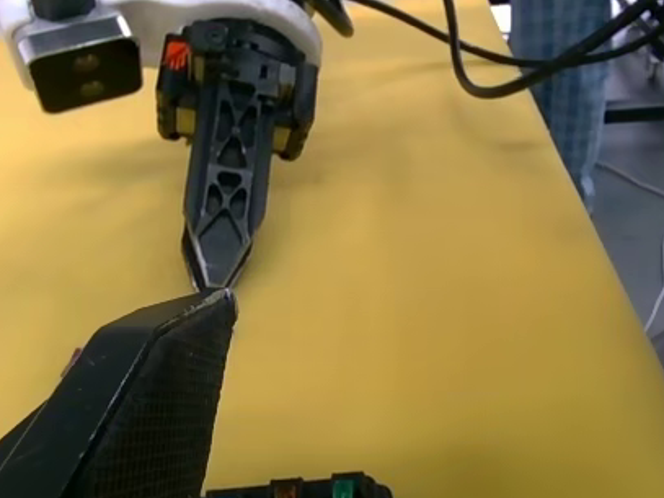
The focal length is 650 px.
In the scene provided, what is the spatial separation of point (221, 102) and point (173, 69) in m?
0.03

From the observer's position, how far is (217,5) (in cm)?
26.5

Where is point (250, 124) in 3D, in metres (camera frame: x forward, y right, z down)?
(0.259, -0.032, -0.049)

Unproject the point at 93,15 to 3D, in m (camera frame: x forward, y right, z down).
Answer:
(0.256, -0.091, -0.090)

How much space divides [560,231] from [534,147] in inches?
2.73

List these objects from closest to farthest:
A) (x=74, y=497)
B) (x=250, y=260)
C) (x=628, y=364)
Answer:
(x=74, y=497) → (x=628, y=364) → (x=250, y=260)

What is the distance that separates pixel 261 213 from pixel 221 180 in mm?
20

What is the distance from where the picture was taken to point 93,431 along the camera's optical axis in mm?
63

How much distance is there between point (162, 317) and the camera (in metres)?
0.08

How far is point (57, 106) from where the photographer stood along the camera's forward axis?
10.53 inches

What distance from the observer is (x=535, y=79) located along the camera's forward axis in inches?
13.68

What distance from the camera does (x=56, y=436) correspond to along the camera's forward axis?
6.3 cm

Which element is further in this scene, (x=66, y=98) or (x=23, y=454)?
(x=66, y=98)

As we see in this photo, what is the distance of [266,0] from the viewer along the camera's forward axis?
266mm

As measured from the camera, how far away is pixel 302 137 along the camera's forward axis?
0.923ft

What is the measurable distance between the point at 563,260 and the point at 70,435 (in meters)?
0.23

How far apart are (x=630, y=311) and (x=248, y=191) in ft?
0.49

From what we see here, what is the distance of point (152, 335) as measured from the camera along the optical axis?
0.08 m

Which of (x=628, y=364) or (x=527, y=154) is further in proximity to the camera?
(x=527, y=154)

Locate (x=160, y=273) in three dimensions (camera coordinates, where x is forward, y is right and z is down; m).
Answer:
(0.282, -0.073, 0.010)

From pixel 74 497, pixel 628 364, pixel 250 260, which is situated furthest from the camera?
pixel 250 260

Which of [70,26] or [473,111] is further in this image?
[473,111]
